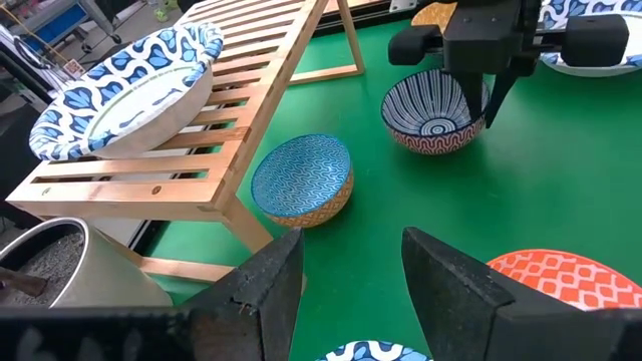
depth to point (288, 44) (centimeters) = 32.9
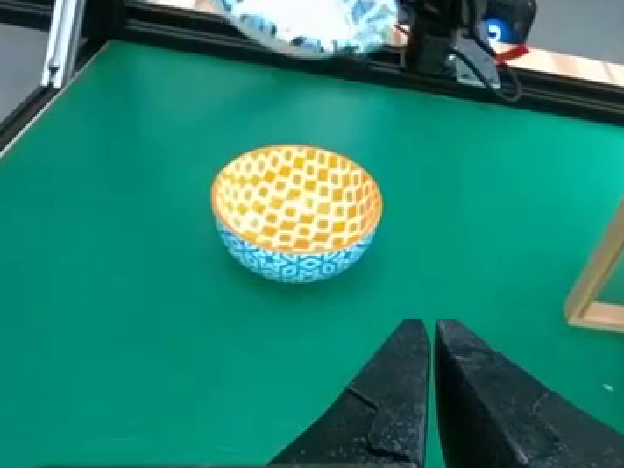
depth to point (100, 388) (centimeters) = 35.2
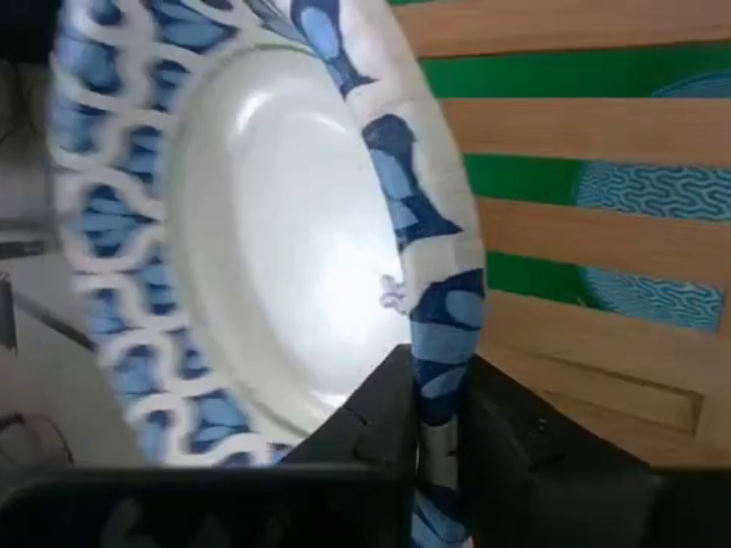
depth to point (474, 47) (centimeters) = 14.0
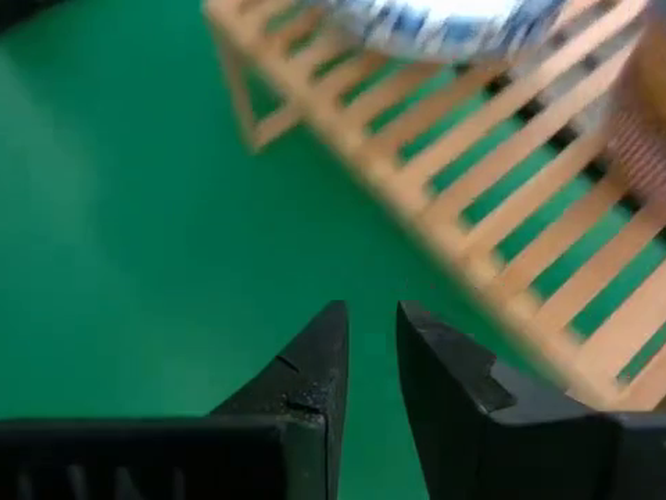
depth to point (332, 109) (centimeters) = 29.6
